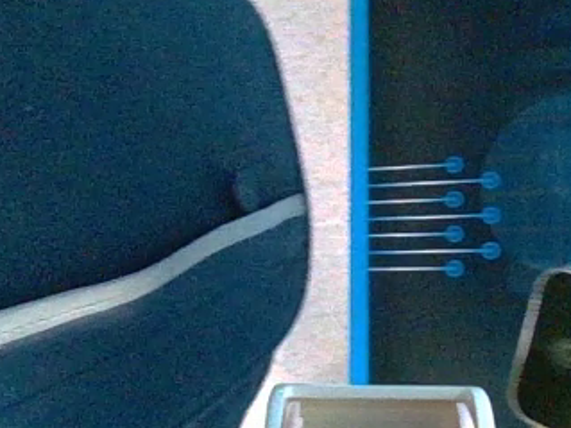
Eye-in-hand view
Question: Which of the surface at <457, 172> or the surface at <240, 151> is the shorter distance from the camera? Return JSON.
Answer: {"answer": "surface at <240, 151>"}

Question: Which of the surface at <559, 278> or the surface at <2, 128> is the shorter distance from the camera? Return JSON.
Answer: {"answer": "surface at <559, 278>"}

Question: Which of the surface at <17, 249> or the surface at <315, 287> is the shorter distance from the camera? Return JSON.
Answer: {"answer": "surface at <17, 249>"}

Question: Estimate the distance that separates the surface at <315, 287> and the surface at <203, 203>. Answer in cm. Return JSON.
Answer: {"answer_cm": 36.7}

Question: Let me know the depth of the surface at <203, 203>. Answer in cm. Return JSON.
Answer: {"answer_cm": 27.1}

